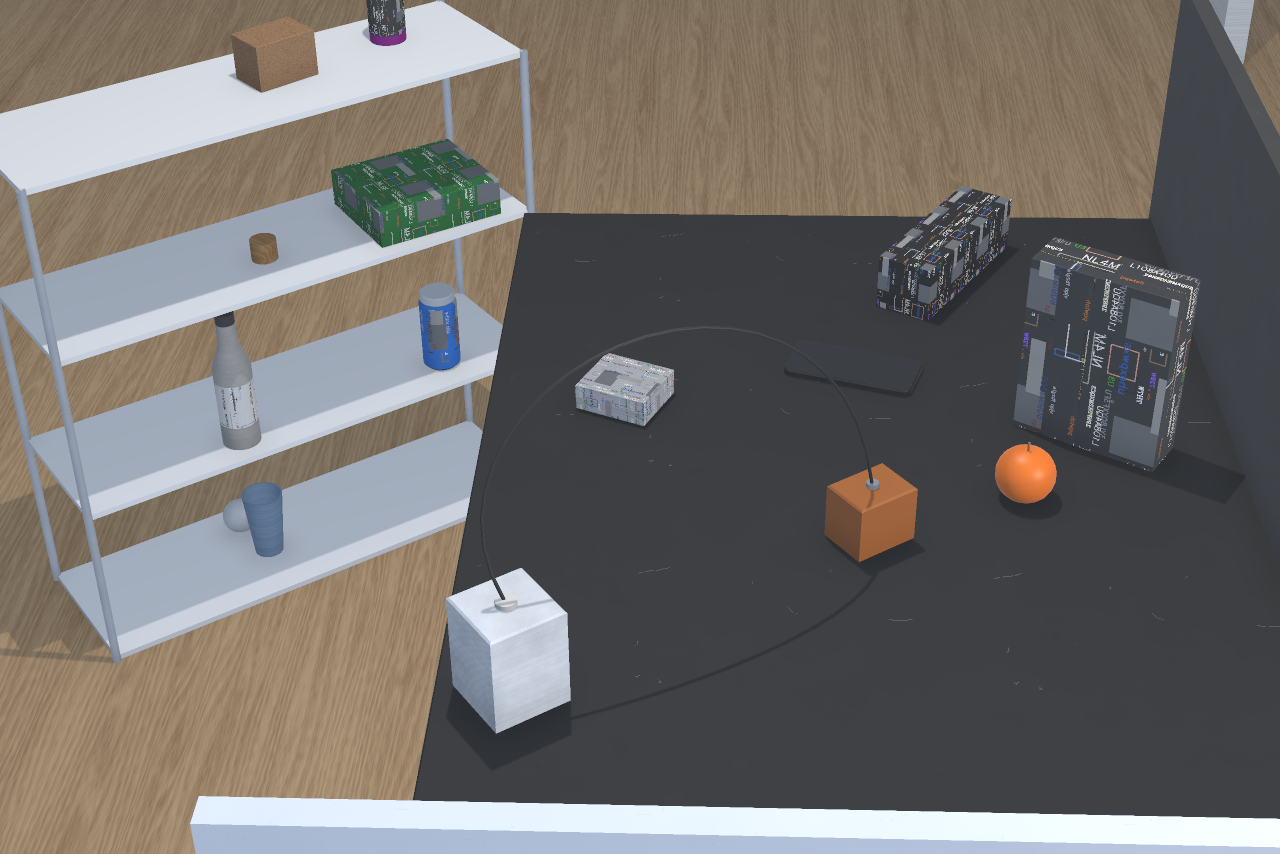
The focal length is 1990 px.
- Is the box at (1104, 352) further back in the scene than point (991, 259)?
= No
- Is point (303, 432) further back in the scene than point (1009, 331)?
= Yes
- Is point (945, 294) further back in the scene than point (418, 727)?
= No
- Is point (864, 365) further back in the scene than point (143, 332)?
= No
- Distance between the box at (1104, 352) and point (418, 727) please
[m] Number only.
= 1.34
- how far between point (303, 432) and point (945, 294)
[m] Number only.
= 1.19
